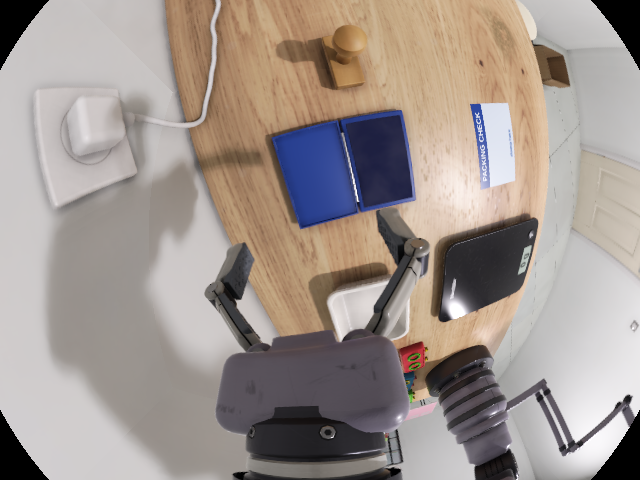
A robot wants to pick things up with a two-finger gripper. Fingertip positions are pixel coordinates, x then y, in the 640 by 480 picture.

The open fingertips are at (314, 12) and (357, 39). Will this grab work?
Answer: No

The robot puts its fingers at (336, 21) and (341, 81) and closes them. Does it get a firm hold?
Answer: Yes

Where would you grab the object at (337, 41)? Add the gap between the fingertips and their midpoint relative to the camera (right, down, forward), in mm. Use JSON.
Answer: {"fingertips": [[320, 43], [373, 58]], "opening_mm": 49, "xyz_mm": [24, -169, 141]}

